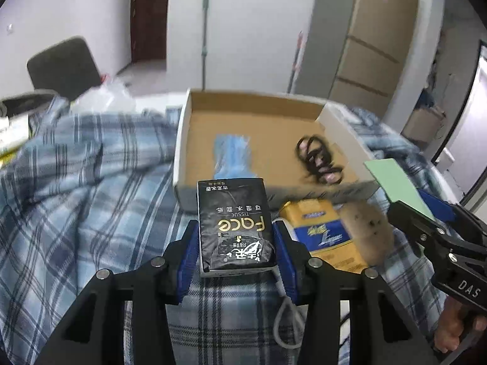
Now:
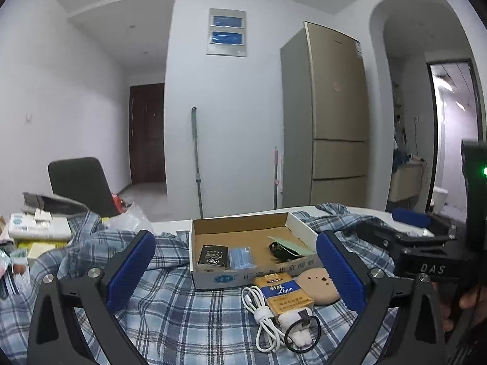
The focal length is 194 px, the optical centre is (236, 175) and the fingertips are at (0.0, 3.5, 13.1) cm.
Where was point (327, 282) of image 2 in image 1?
[376, 231]
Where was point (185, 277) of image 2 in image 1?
[167, 186]
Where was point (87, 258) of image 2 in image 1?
[26, 172]
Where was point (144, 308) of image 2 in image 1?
[99, 255]
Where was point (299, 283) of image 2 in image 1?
[347, 227]
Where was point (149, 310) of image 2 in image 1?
[104, 261]
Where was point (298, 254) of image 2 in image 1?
[340, 170]
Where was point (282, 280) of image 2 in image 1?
[325, 216]
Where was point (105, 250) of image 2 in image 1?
[52, 153]
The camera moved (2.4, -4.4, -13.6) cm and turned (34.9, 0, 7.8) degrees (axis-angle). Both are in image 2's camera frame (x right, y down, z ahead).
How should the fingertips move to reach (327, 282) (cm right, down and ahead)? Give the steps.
In image 1: (376, 231)
Lens distortion: too large to triangulate
Estimated depth ≈ 24.1 cm
Right of the camera ≈ 14.1 cm
Down from the camera ≈ 16.6 cm
From the fingertips = (right, down, depth) - fingertips = (14.1, 16.6, 24.1) - (0.0, 3.5, 13.1) = (14.1, 13.1, 11.0) cm
Would the fingertips close on that exact spot? no
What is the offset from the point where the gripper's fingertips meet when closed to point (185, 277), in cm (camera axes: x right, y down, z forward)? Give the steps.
In image 1: (167, 186)
Lens distortion: too large to triangulate
Estimated depth ≈ 28.9 cm
Right of the camera ≈ -8.7 cm
Down from the camera ≈ 17.4 cm
From the fingertips = (right, down, depth) - fingertips = (-8.7, 17.4, 28.9) - (0.0, 3.5, 13.1) = (-8.7, 13.9, 15.8) cm
Would the fingertips close on that exact spot? no
